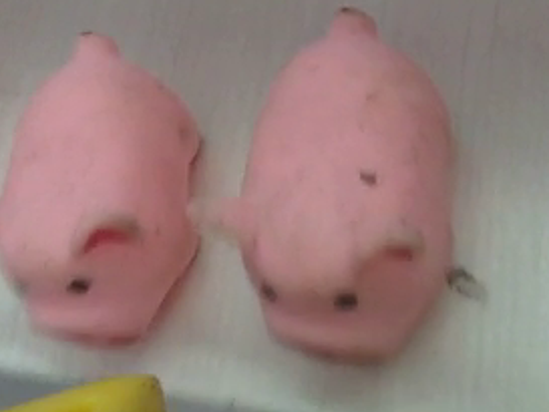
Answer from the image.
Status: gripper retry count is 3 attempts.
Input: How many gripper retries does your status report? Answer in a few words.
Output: 3 attempts
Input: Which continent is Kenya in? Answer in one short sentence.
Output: Kenya is in Africa.
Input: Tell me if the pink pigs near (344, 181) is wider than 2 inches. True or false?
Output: false
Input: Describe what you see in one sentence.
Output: Two pink toy pigs lie side by side on a pale grey surface, with part of something yellow at the bottom left edge.
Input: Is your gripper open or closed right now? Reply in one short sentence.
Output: I can't tell, because my gripper isn't clearly visible in this view.
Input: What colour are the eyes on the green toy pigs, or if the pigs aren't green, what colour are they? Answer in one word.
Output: Pink
